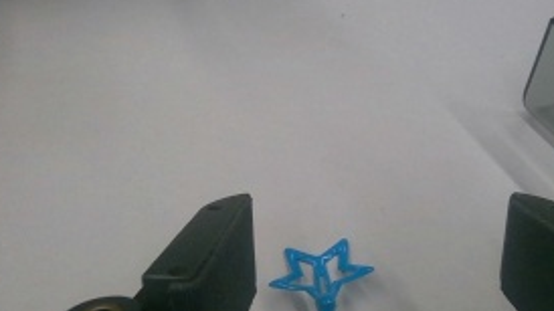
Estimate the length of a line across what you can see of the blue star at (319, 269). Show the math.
Real size ≈ 2.2 cm
Opposite edges: (285, 249), (343, 284)
Apparent size = √((343 − 285)² + (284 − 249)²) = 68 px
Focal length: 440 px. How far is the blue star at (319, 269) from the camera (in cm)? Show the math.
Depth = focal length × real size / apparent size = 440 × 2.2 / 68 = 14.2 cm
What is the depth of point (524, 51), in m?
0.217
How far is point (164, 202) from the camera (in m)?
0.160
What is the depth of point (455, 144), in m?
0.178
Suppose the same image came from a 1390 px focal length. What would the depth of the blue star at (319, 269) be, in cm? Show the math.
Depth = focal length × real size / apparent size = 1390 × 2.2 / 68 = 45.0 cm
